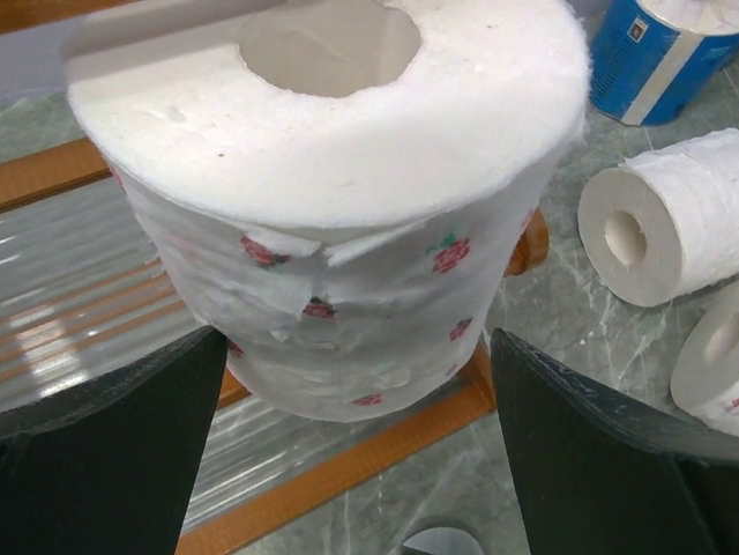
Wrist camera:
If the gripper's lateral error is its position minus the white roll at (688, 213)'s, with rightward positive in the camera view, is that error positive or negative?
Negative.

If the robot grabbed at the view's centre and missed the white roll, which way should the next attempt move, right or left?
Right.

